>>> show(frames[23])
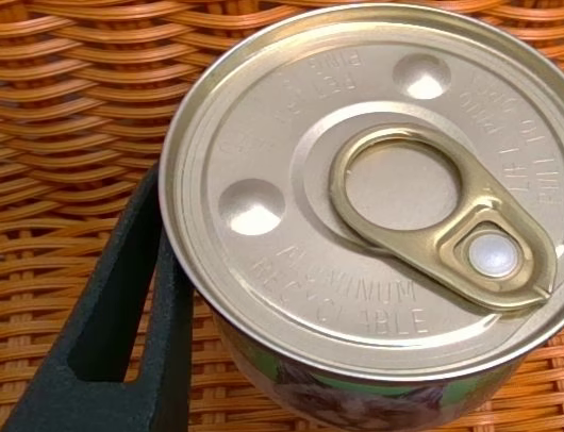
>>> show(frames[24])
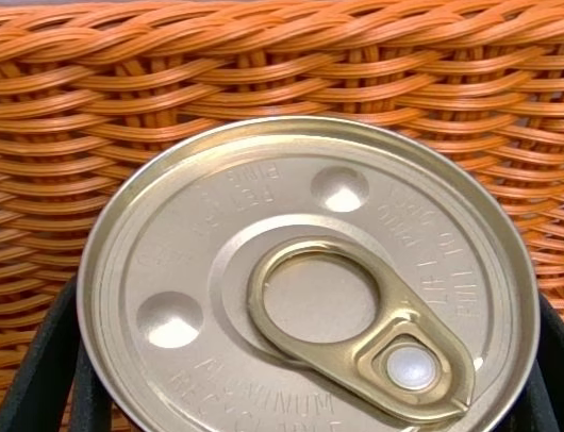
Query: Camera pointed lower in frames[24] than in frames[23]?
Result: no
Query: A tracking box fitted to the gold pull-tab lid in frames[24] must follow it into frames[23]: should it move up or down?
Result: up
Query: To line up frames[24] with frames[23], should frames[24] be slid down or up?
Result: up
